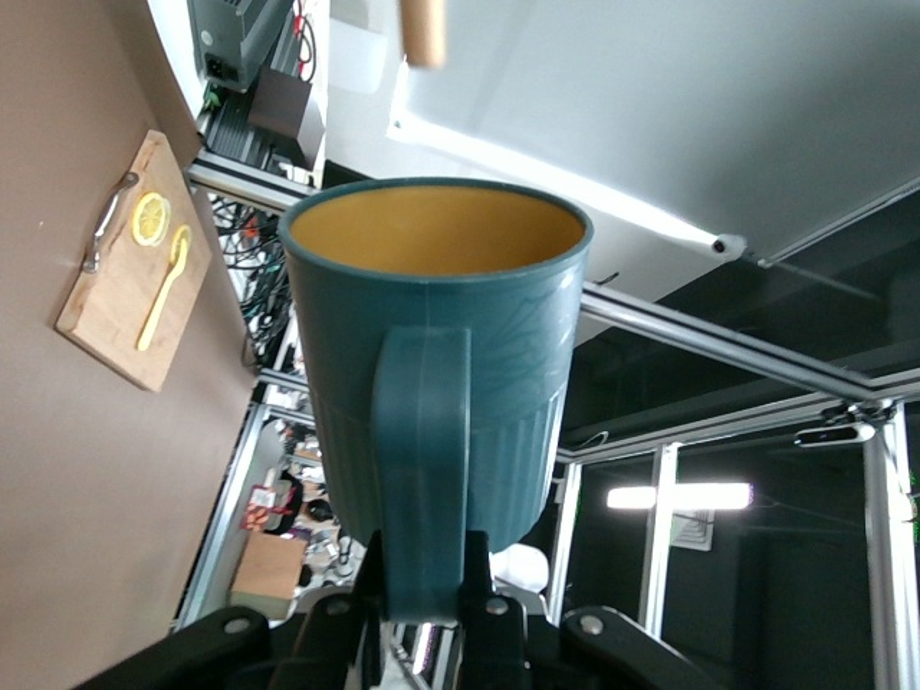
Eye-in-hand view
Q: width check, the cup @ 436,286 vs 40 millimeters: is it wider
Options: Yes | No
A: Yes
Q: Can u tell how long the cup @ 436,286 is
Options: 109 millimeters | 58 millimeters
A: 109 millimeters
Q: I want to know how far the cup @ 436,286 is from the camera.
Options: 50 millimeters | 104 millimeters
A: 104 millimeters
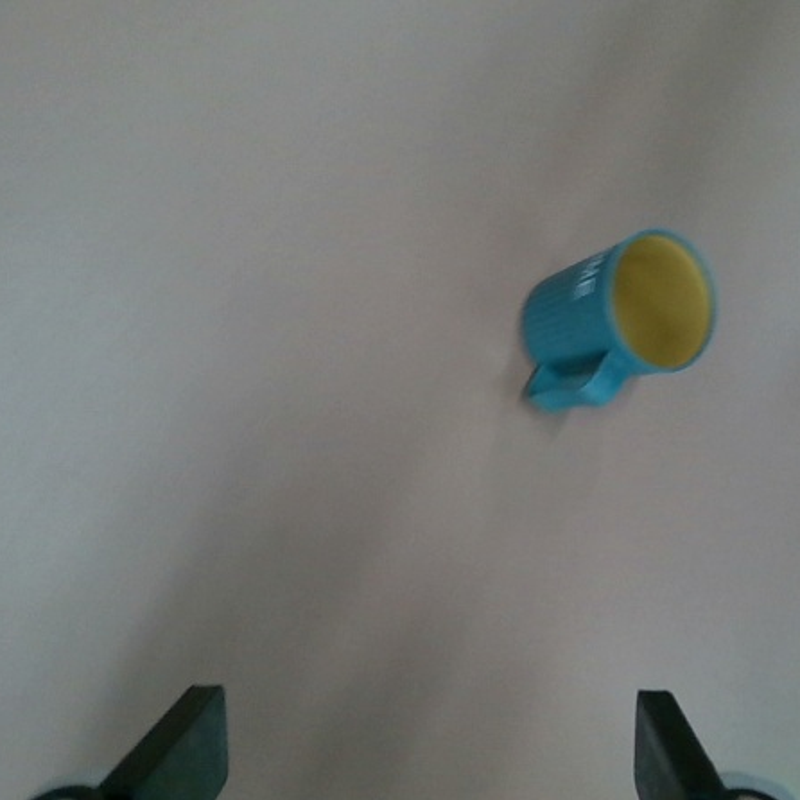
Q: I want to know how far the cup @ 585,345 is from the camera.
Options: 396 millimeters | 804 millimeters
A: 396 millimeters
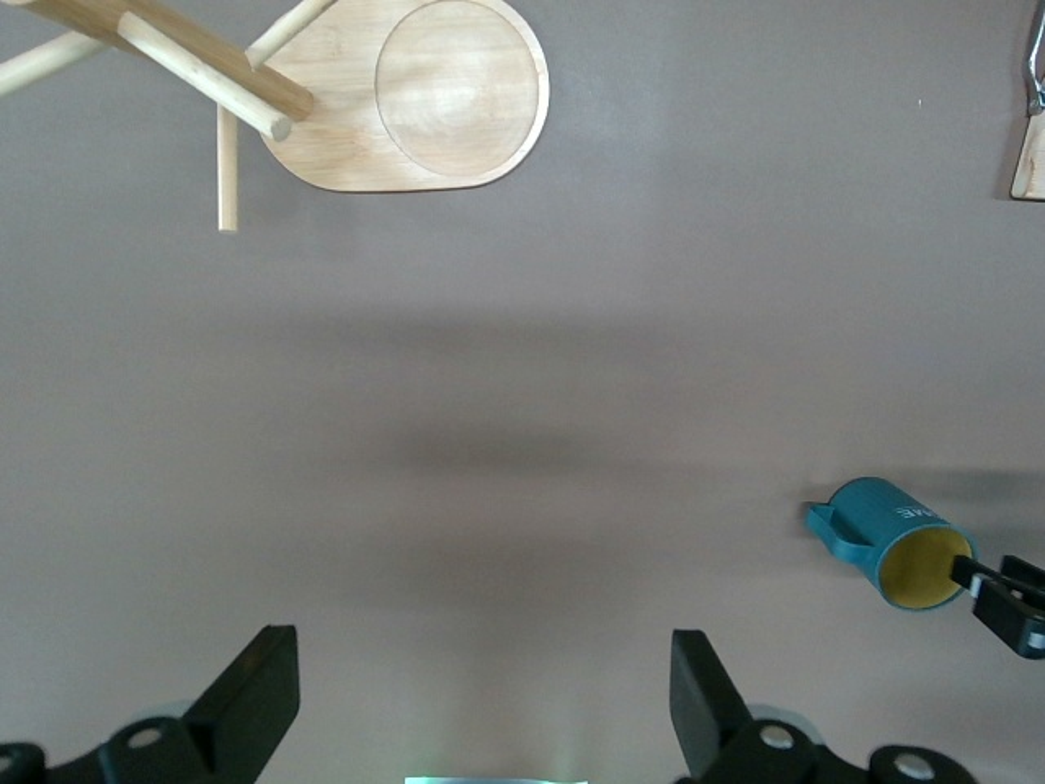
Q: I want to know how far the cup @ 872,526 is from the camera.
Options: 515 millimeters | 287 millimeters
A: 515 millimeters
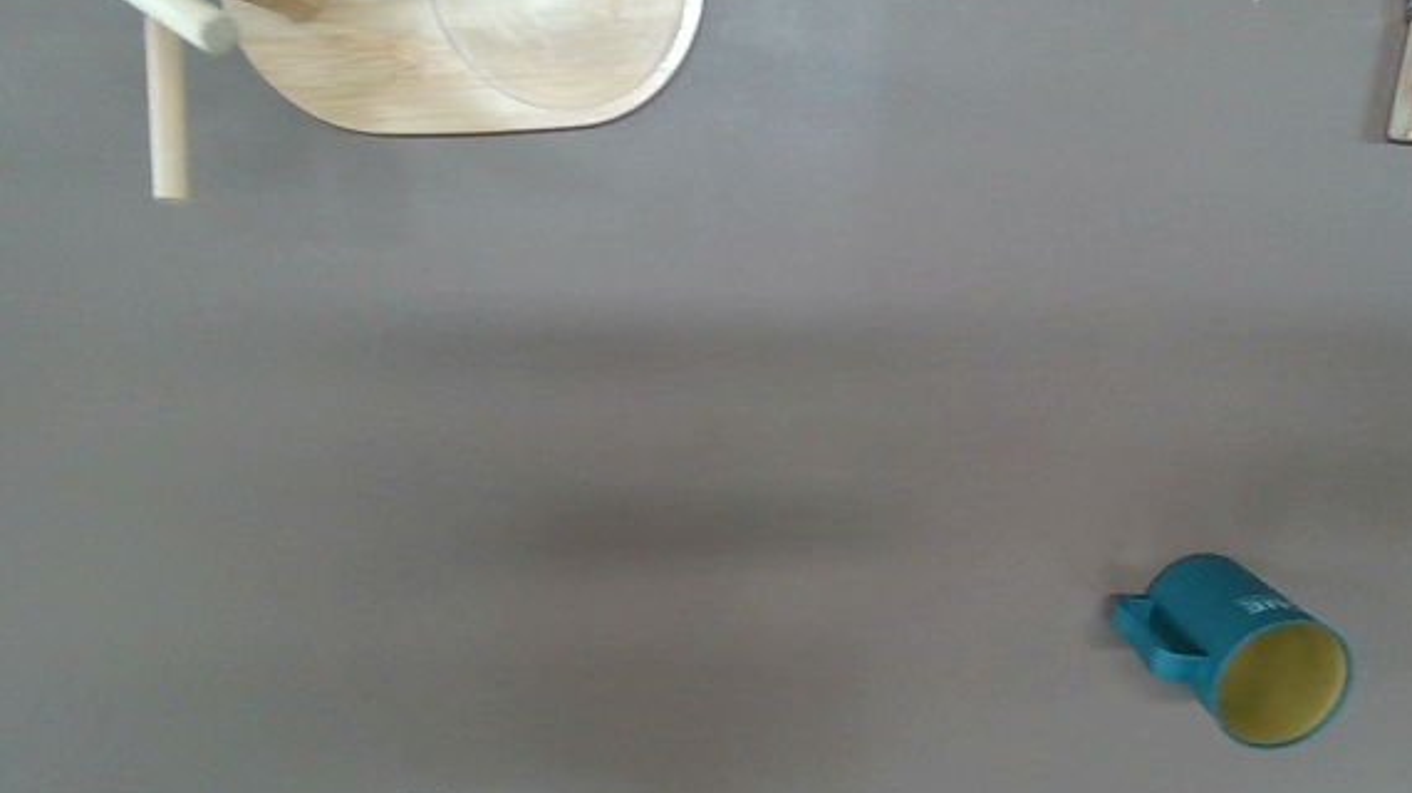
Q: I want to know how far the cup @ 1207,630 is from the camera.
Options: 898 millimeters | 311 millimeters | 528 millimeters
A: 528 millimeters
